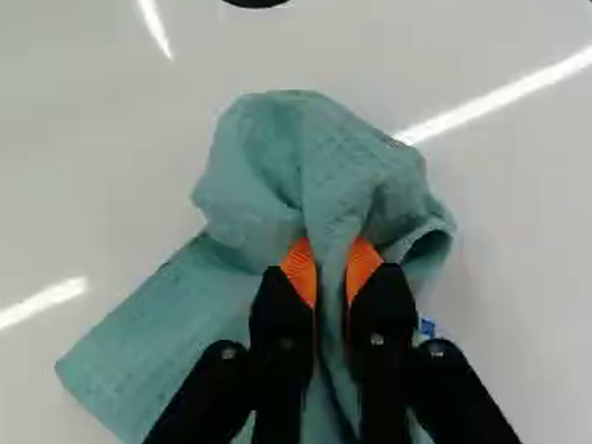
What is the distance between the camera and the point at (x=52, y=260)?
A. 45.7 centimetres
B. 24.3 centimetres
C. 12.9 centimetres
B
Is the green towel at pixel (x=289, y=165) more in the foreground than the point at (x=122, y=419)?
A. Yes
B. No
A
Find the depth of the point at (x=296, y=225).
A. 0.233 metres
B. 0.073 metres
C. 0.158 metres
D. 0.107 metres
C
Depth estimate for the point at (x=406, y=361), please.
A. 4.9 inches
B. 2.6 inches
A
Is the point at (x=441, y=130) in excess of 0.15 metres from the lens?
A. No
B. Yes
B
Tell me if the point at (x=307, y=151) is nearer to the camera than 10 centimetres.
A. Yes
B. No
B
